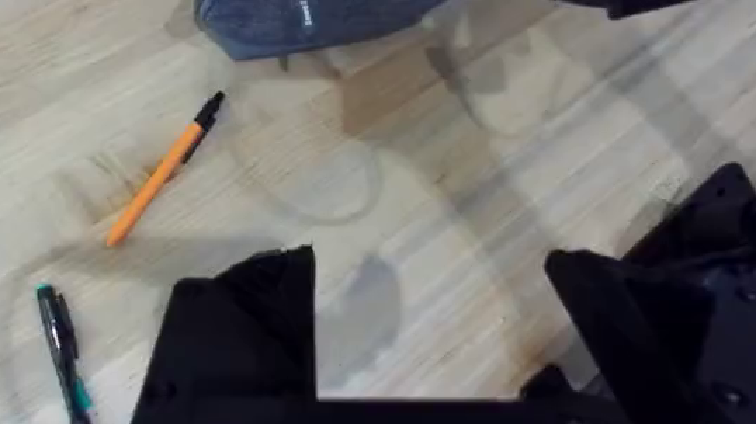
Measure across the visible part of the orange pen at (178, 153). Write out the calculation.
Actual size ≈ 14.5 cm
Opposite edges: (111, 246), (222, 94)
Apparent size = √((222 − 111)² + (246 − 94)²) = 188 px
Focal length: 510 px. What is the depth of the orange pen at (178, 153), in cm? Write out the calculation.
Distance from the camera = focal length × actual size / apparent size = 510 × 14.5 / 188 = 39.3 cm
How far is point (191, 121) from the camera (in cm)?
40.5
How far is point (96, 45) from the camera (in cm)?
39.1
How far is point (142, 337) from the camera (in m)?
0.38
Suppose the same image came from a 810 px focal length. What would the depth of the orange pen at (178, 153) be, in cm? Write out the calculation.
Distance from the camera = focal length × actual size / apparent size = 810 × 14.5 / 188 = 62.5 cm
